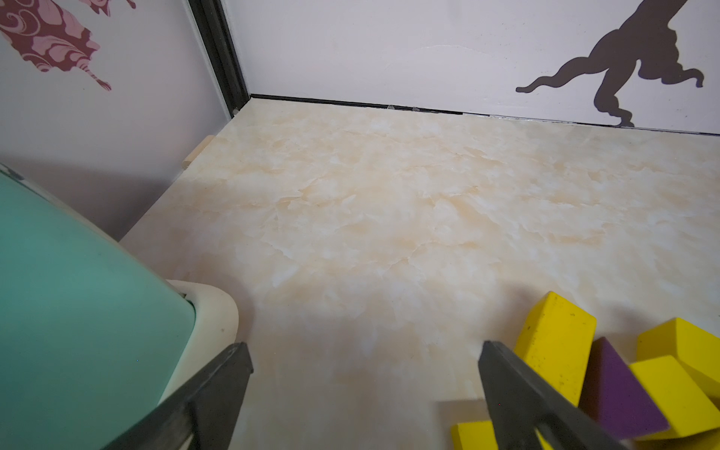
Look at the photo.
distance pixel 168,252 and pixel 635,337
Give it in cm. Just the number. 36.3
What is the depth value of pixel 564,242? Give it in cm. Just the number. 23.3
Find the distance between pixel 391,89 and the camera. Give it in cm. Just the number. 40.7
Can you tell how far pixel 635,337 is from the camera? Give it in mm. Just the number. 181
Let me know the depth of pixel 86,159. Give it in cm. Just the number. 23.7
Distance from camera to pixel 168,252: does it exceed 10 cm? yes
